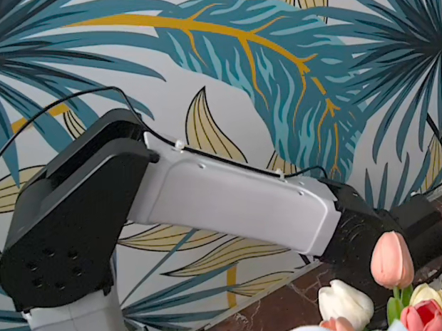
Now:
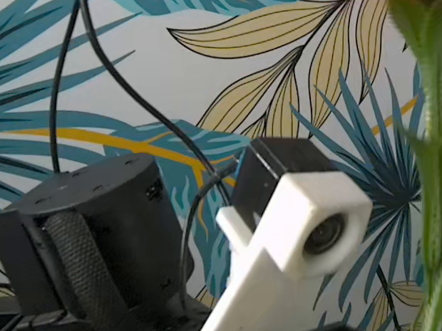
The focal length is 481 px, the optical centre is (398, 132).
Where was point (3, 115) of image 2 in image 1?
[61, 10]
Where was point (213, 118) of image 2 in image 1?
out of view
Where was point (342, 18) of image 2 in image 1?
out of view
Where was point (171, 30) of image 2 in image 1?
out of view
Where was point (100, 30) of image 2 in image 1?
out of view
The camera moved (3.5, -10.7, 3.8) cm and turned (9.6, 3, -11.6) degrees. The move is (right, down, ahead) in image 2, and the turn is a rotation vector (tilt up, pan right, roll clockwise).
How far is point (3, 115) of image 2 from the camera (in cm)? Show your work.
Same point in image 1: (61, 10)
Lens distortion: small, but non-square pixels can throw off triangulation
Estimated depth ≈ 54.7 cm
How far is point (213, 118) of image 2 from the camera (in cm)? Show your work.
Same point in image 1: out of view, so can't triangulate
Estimated depth ≈ 67.1 cm
